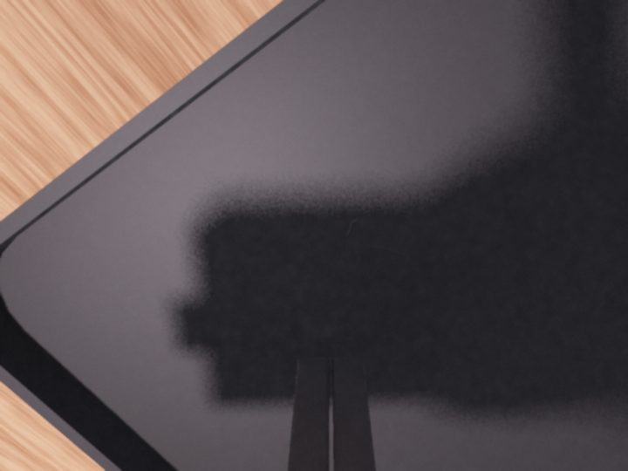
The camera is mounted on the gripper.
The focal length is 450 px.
Compute the depth of the tray @ (345, 239) in camera coordinates. Give it in cm. -> 13 centimetres
Could you estimate how much farther point (388, 392) is from the camera than point (255, 79) (cm)? -> 4 centimetres
what's the real distance point (255, 79) to the tray @ (345, 239)
Give it in cm. -> 5 centimetres
How far off is point (170, 123) from whoever took this picture (cm)? -> 12 centimetres
Need depth of point (535, 49) from the camera. Give it in cm. -> 11 centimetres
Find which of point (401, 283) and point (433, 468) lies farther from the camera. -> Point (433, 468)
From the camera, how far is point (49, 355) (cm)? -> 14 centimetres
